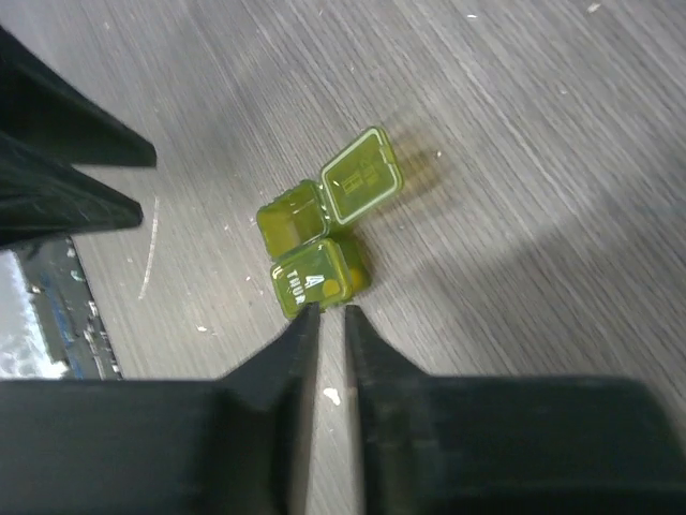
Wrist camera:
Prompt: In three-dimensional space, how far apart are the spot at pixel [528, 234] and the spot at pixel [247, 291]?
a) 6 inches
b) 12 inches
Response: a

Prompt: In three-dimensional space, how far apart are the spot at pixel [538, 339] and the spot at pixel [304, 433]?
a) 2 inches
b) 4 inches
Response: b

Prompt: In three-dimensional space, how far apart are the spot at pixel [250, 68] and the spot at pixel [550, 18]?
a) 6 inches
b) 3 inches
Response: a

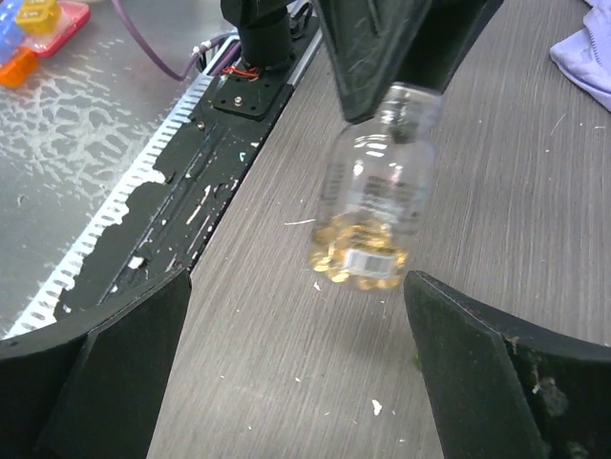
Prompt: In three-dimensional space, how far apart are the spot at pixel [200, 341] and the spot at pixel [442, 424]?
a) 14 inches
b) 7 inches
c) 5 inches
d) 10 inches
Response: d

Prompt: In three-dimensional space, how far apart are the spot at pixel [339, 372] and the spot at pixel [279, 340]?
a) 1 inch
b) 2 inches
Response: b

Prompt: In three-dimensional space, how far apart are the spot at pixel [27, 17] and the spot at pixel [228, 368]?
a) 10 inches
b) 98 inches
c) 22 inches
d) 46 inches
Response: c

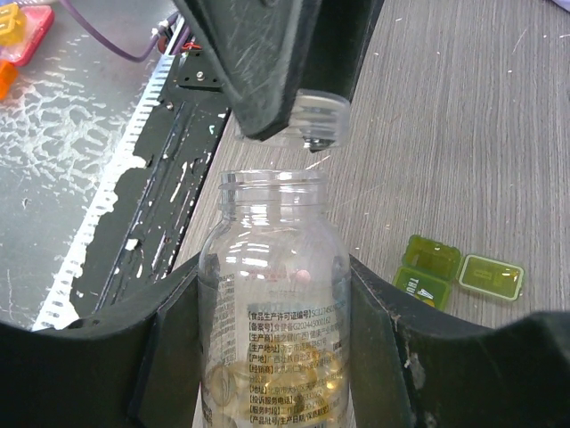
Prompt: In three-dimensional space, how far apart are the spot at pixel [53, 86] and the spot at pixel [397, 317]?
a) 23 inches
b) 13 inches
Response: a

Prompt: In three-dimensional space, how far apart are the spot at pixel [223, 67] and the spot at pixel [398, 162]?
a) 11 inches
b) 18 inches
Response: a

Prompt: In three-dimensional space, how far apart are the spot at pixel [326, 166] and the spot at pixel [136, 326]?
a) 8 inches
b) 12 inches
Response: b

